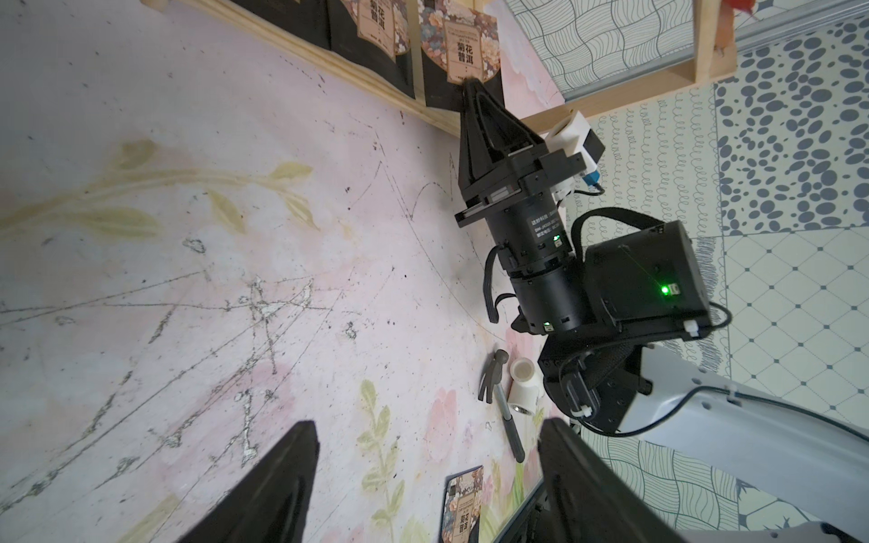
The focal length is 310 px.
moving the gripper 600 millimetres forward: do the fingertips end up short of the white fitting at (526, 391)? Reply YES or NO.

NO

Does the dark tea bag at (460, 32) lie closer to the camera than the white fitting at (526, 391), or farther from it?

closer

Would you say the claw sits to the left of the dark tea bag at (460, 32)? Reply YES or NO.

YES

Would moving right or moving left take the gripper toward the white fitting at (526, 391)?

right

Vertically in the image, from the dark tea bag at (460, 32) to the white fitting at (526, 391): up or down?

down

